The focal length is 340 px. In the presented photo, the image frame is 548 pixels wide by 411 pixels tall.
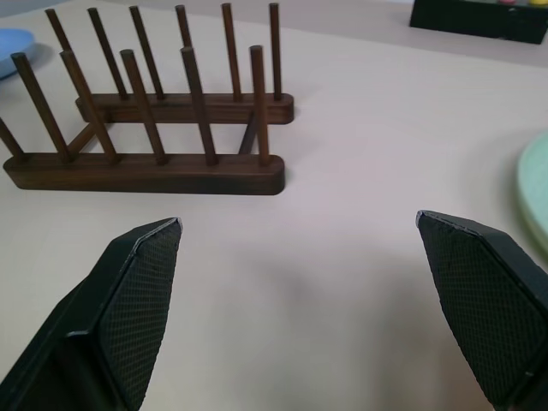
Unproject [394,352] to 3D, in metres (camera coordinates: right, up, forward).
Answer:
(0.055, -0.066, 0.149)

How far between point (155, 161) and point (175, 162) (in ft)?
0.054

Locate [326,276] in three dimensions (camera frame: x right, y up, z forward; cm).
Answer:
(3.0, -3.8, 17.9)

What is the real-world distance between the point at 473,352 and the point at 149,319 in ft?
0.240

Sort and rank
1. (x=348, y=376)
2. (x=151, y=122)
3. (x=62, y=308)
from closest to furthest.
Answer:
1. (x=62, y=308)
2. (x=348, y=376)
3. (x=151, y=122)

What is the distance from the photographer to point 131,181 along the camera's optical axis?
0.791ft

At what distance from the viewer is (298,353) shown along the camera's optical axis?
6.11 inches

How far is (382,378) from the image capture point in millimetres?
143

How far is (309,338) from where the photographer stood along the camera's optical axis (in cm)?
15.9

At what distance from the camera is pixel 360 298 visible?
16.8 cm

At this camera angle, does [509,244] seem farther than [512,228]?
No

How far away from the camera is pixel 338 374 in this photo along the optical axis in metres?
0.147

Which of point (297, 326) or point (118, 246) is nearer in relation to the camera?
point (118, 246)

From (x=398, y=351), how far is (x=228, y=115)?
22.4 cm

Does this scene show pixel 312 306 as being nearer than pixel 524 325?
No

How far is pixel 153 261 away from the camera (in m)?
0.081

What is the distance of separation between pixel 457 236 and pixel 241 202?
0.163 meters

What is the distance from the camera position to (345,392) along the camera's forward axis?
0.464ft

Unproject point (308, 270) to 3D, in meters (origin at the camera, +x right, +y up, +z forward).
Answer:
(0.021, -0.035, 0.183)

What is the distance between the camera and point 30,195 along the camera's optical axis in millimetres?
259

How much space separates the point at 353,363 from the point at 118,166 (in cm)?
20.0

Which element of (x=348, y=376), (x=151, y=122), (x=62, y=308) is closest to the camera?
(x=62, y=308)

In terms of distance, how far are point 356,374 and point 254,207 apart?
11.8 centimetres
